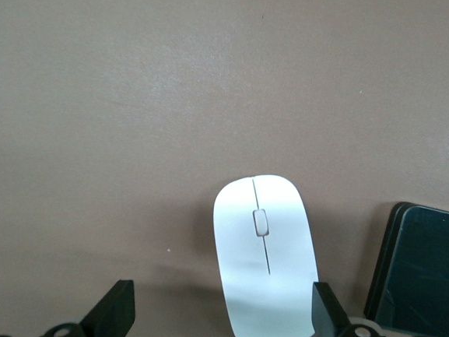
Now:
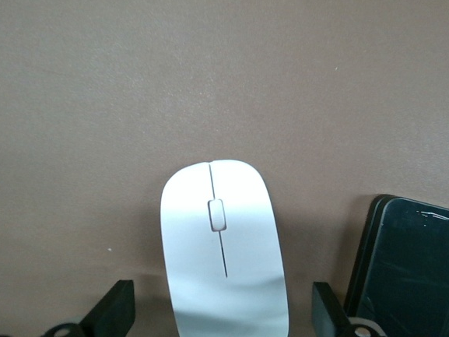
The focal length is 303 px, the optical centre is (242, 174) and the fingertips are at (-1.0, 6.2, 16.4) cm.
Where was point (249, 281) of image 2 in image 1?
[288, 277]
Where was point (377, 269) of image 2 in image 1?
[397, 267]
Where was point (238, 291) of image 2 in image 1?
[278, 285]
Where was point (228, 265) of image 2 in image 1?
[271, 264]
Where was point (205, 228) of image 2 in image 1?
[251, 233]
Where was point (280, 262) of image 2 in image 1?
[314, 261]
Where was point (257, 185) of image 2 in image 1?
[293, 196]
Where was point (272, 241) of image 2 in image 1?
[307, 244]
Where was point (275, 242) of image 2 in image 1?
[309, 245]
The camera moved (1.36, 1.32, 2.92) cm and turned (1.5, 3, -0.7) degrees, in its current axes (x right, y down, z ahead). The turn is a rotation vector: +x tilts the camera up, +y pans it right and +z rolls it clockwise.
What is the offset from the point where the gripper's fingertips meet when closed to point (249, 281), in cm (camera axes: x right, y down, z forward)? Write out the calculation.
In image 1: (288, 277)
Lens distortion: small
With the camera's turn undone = (288, 277) rotated by (-1.5, -3, 0.7) degrees = (271, 286)
Parallax in x = 271 - 249 = 22 px
Pixels from centre = 271 - 242 = 29 px
Depth = (focal length * move right - pixels from centre * move ahead) / parallax = (303 * 1.36 - 29 * 2.92) / 22 = (412.08 - 84.68) / 22 = 327.4 / 22 = 14.9 cm
Right of the camera = (x - centre x) * depth / focal length = (249 - 242) * 14.9 / 303 = 0.3 cm
Down from the camera = (y - centre y) * depth / focal length = (281 - 174) * 14.9 / 303 = 5.3 cm
From the fingertips = (right, down, depth) - fingertips = (0.3, 5.3, 14.9) - (-1.0, 6.2, 16.4) = (1.3, -0.9, -1.5) cm
Between the fingers? maybe
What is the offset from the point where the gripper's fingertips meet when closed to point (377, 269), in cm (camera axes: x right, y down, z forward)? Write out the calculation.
In image 1: (397, 267)
Lens distortion: small
With the camera's turn undone = (397, 267) rotated by (-1.5, -3, 0.7) degrees = (378, 275)
Parallax in y = 275 - 269 = 6 px, too small to triangulate
Depth by eye ≈ 16.8 cm
Right of the camera = (x - centre x) * depth / focal length = (377 - 242) * 16.8 / 303 = 7.5 cm
Down from the camera = (y - centre y) * depth / focal length = (269 - 174) * 16.8 / 303 = 5.3 cm
From the fingertips = (right, down, depth) - fingertips = (7.5, 5.3, 16.8) - (-1.0, 6.2, 16.4) = (8.5, -0.9, 0.4) cm
Between the fingers? no
